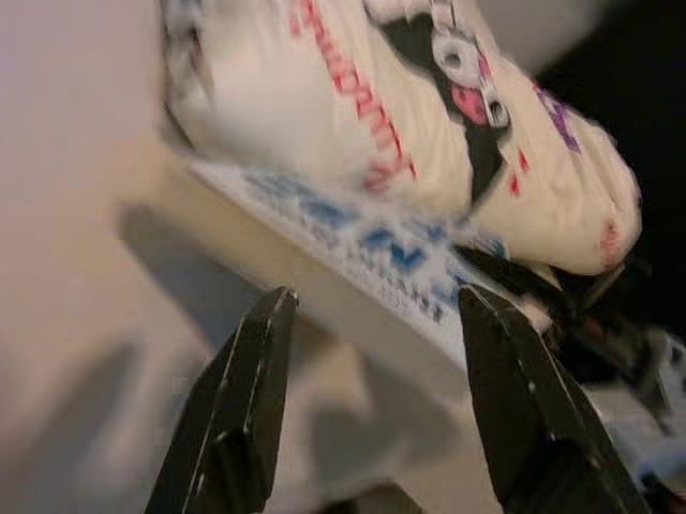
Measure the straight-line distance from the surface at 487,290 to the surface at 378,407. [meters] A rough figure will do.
0.19 m.

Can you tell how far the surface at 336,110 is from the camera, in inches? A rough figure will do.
10 in.

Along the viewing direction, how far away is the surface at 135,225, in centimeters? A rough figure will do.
22 cm.

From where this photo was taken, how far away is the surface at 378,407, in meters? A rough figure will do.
0.27 m.

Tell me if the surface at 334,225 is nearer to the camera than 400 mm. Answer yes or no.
Yes.

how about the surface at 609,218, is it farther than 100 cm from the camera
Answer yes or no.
No.

